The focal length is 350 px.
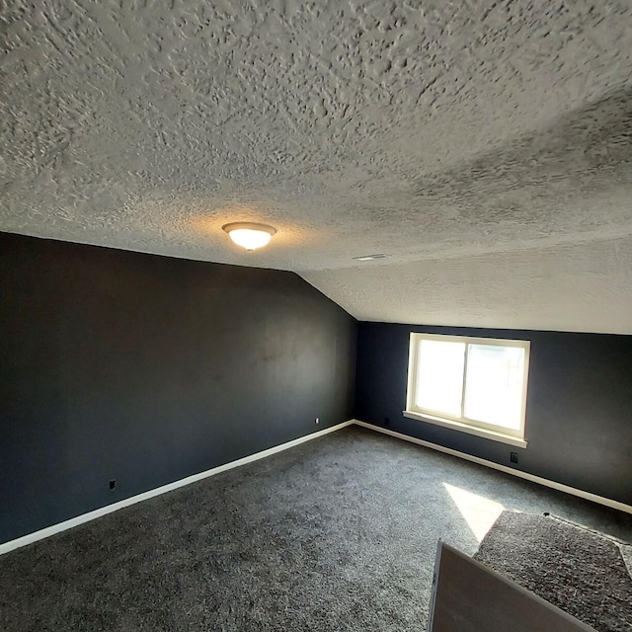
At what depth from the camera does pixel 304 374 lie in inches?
185

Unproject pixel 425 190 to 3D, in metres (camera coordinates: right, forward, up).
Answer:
(0.47, 1.47, 0.54)

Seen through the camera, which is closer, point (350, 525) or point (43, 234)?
point (43, 234)

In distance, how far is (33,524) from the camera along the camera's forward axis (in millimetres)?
2615

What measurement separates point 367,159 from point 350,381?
458cm

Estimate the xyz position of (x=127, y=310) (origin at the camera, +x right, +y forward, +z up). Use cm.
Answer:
(-167, 306, 5)

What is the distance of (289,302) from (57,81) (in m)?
3.68

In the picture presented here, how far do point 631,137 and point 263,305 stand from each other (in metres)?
3.53

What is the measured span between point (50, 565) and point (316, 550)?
1.84 metres

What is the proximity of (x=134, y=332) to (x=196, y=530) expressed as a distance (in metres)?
1.75

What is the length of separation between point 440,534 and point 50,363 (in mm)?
3413

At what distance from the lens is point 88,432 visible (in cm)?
287

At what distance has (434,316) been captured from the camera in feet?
14.5

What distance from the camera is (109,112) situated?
0.93 meters

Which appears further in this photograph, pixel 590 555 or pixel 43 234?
pixel 43 234

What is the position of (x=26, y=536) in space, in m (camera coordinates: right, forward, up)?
(-2.16, 2.58, -1.65)

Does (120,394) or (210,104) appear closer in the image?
(210,104)

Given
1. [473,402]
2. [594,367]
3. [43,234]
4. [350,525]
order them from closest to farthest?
[43,234] → [350,525] → [594,367] → [473,402]

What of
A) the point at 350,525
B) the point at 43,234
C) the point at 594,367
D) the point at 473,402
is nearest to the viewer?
the point at 43,234

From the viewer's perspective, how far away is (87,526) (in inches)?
110

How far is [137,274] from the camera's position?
3113mm

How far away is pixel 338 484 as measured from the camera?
143 inches

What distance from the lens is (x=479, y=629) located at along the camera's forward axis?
3.66ft
